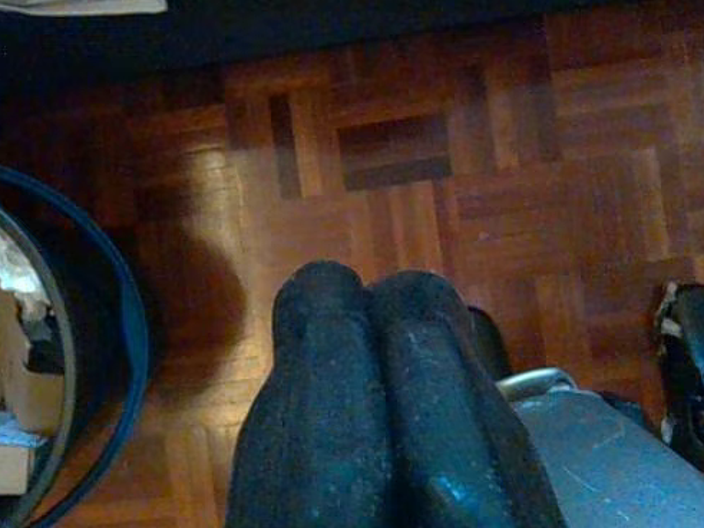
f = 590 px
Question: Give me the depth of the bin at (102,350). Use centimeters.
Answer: Approx. 45.3 cm.

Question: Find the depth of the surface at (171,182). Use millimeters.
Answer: Approx. 671 mm.

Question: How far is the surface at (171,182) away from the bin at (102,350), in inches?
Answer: Approx. 10.8 in.

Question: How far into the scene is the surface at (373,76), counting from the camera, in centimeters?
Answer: Approx. 66.3 cm.

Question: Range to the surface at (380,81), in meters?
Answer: Approx. 0.663 m.

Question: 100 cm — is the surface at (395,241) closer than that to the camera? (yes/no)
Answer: Yes.

